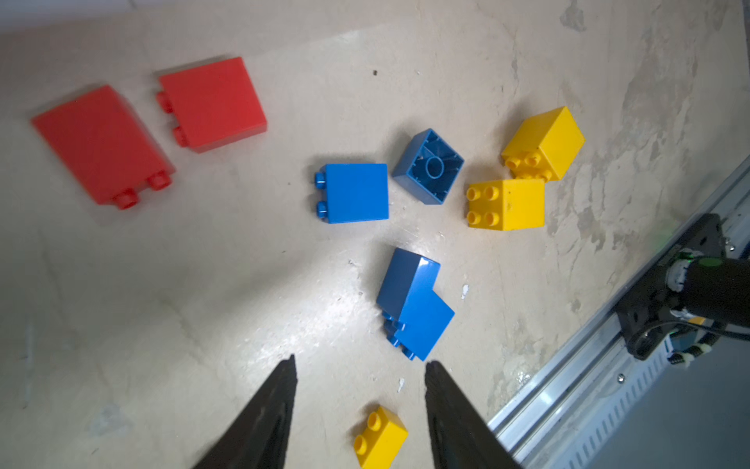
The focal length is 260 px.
- If someone wants to set a spoon beside the yellow brick seen at (506, 204) on the same side as the gripper, which side, left or right, in the camera's view should they use?
- left
- After flipping this image so left swaps with right, is the yellow lego seen at (545, 145) on the right or left?
- left
- In this frame rotated by 180 degrees, is the yellow lego seen at (545, 145) to the right or left of the hollow-side-up blue lego seen at (428, 168)?
- left
- Should a centred tool travel away from or towards the right side of the frame to grab the yellow brick seen at (506, 204)?
- towards
- Viewing the camera frame through a mirror by mistake, on which side of the gripper would the hollow-side-up blue lego seen at (428, 168) seem to be, right or left?
- left
- With y growing downward, would a filter keeping objects whose y is smaller than the y of the hollow-side-up blue lego seen at (428, 168) keep the blue brick seen at (418, 315)?
- no
